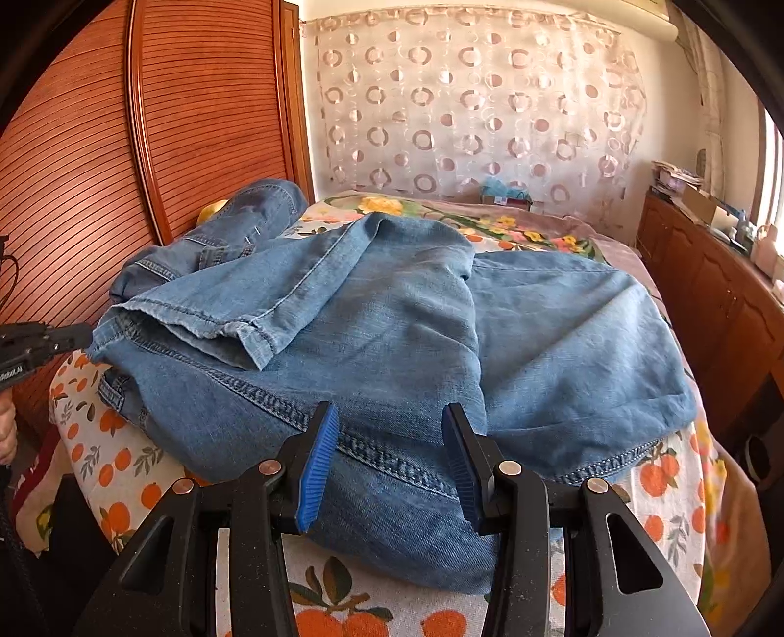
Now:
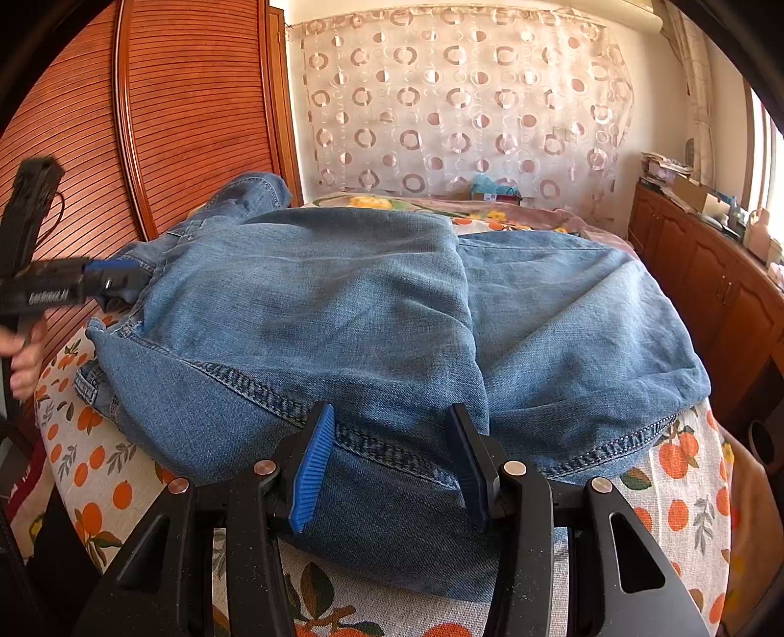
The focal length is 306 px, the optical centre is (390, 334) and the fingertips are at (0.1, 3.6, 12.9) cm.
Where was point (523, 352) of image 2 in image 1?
[522, 377]
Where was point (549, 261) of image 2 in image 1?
[553, 284]
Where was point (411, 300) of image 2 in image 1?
[423, 325]
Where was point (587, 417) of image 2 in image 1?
[574, 441]
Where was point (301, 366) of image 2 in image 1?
[322, 381]
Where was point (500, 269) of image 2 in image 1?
[507, 293]
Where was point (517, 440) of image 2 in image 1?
[512, 453]
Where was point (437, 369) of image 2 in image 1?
[445, 387]
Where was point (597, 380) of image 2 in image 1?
[587, 405]
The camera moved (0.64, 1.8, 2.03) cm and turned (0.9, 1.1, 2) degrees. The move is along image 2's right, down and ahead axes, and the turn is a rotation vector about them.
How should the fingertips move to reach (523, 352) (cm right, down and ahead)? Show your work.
In image 1: (522, 377)
Lens distortion: too large to triangulate
Estimated depth ~ 15.7 cm
Right of the camera ~ 7.3 cm
Down from the camera ~ 1.0 cm
Offset = (right, down, depth) - fingertips = (7.3, 1.0, 15.7) - (0.1, 3.6, 12.9) = (7.2, -2.6, 2.8) cm
Between the fingers? no
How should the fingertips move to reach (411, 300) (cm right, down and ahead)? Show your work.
In image 1: (423, 325)
Lens distortion: small
Corrected for the turn = (423, 325) rotated by (-0.9, -1.1, -2) degrees = (417, 329)
Disparity in y = 329 - 300 = 29 px
Pixels from centre = 329 - 334 = -5 px
Depth = (focal length * move down - pixels from centre * move ahead) / disparity = (306 * 1.8 - (-5) * 2.03) / 29 = (550.8 - (-10.15)) / 29 = 560.95 / 29 = 19.3 cm
Right of the camera = (x - centre x) * depth / focal length = (411 - 390) * 19.3 / 306 = 1.3 cm
Down from the camera = (y - centre y) * depth / focal length = (300 - 334) * 19.3 / 306 = -2.1 cm
Offset = (right, down, depth) - fingertips = (1.3, -2.1, 19.3) - (0.1, 3.6, 12.9) = (1.2, -5.7, 6.4) cm
Between the fingers? no
